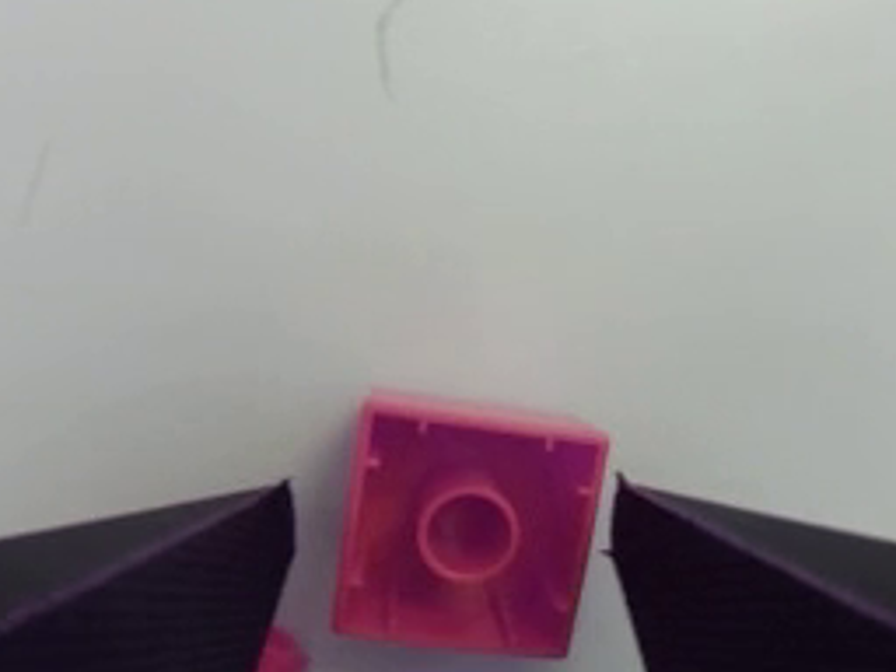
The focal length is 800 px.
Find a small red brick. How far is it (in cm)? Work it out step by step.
Pixel: (474, 526)
Edge pixels: (344, 512), (590, 552)
Size in the image = sqrt((590 - 344)**2 + (552 - 512)**2) = 249 px
Real size ~ 3.3 cm
Distance from the camera = focal length * real size / size in the image = 800 * 3.3 / 249 = 10.6 cm
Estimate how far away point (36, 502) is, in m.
0.116
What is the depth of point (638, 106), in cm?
12.3
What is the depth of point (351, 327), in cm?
11.9
